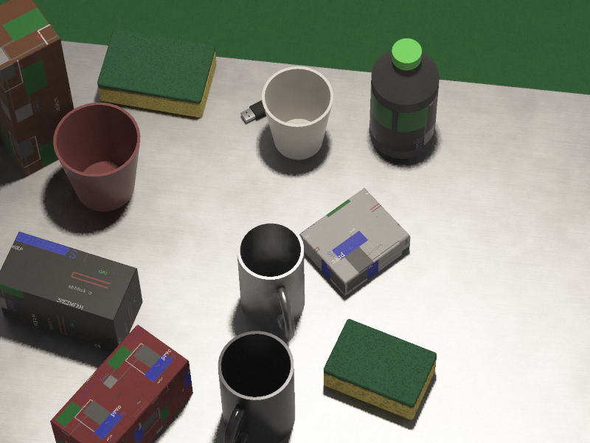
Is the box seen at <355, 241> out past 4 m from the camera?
nope
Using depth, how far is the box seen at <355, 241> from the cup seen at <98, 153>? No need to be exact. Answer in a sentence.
A string stretched from the box seen at <355, 241> to the cup seen at <98, 153> would measure 0.3 m.
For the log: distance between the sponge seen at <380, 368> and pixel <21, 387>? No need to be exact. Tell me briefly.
Straight-line distance, the sponge seen at <380, 368> to pixel <21, 387>: 0.4 m.
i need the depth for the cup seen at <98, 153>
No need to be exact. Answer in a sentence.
The z-distance from the camera to the cup seen at <98, 153> is 2.2 m.
